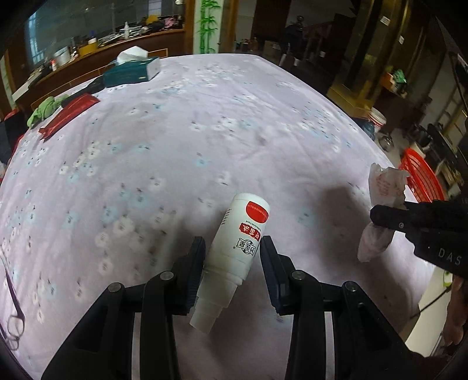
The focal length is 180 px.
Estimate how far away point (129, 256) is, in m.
0.145
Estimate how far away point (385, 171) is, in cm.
12.5
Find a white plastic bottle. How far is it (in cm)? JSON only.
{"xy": [233, 250], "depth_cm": 10.3}
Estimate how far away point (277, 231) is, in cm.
17.5
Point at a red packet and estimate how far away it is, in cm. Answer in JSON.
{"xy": [91, 100], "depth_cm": 28.7}
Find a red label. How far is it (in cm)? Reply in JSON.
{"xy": [256, 211], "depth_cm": 11.5}
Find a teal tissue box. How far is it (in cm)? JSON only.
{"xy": [132, 72], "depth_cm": 32.3}
